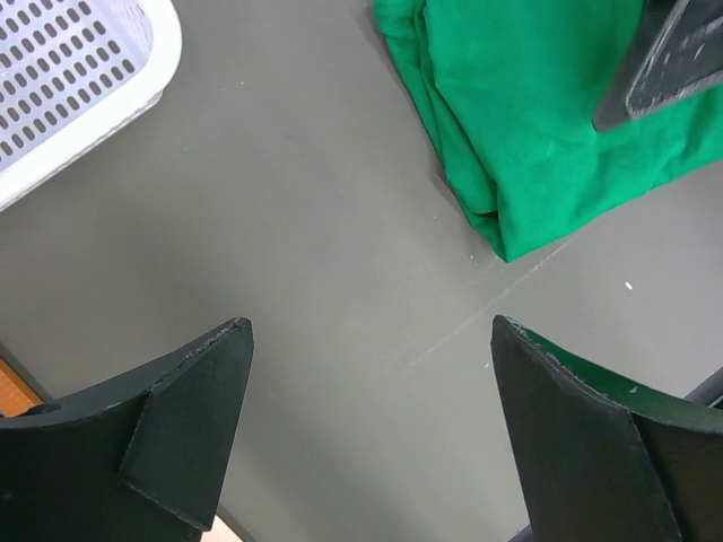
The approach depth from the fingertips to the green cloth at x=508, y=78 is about 9.5 in.
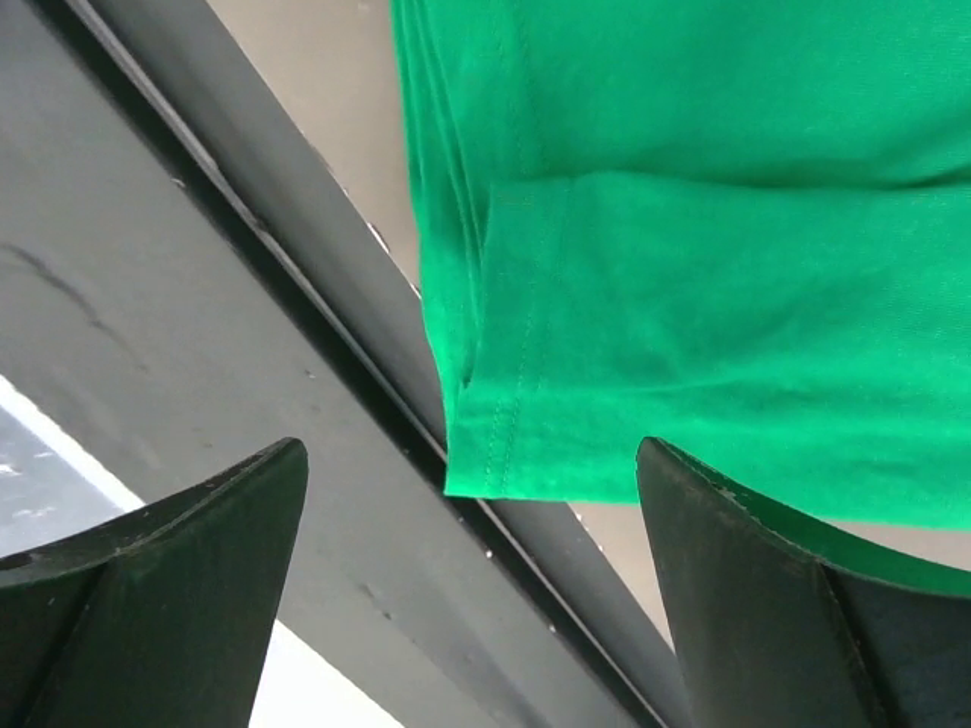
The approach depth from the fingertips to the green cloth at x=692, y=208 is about 1.5 in.
